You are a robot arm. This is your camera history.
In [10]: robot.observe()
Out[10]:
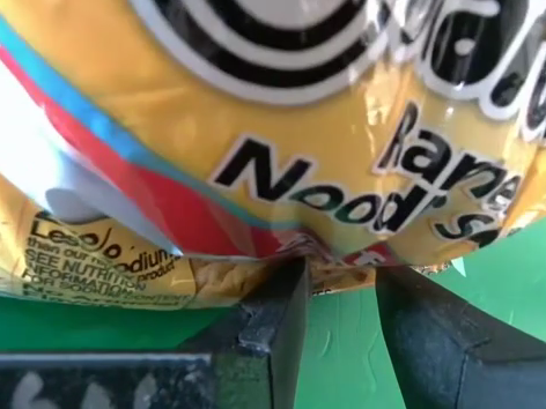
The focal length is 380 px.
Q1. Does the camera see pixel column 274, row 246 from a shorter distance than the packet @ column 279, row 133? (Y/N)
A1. N

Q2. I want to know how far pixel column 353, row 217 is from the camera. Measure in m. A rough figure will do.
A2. Its depth is about 0.07 m.

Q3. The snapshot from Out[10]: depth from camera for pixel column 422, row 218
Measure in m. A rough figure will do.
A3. That's 0.07 m.

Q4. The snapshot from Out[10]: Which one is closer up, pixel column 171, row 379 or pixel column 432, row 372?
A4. That's pixel column 171, row 379.

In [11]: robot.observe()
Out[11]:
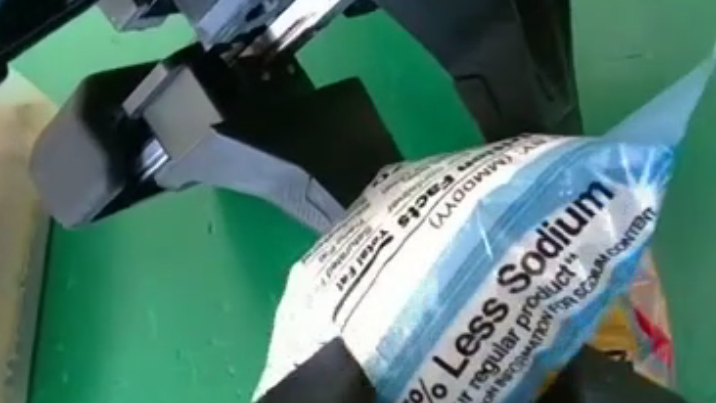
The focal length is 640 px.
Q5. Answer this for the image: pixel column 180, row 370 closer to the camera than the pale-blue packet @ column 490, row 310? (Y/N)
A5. N

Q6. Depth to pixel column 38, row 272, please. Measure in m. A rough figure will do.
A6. It's roughly 0.23 m from the lens.

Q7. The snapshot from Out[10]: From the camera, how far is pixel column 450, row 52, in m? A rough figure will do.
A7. Maybe 0.05 m.

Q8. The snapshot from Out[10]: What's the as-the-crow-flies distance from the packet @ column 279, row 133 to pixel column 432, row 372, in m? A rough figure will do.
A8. I'd say 0.05 m.

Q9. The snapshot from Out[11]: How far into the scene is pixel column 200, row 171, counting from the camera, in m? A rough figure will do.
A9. Pixel column 200, row 171 sits about 0.14 m away.

